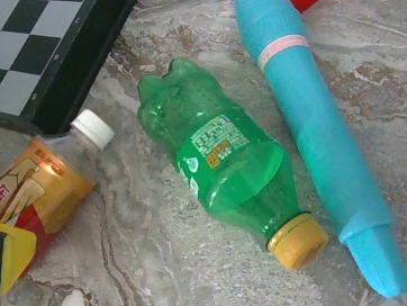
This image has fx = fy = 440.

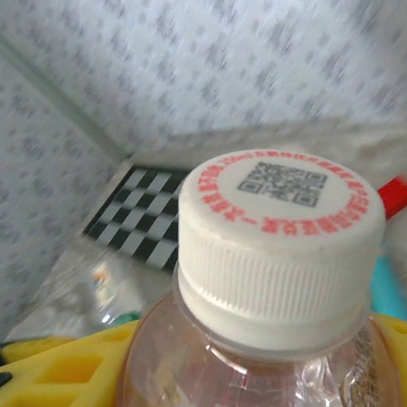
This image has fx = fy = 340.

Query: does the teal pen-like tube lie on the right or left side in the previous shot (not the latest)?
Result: right
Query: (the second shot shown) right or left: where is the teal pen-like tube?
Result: right
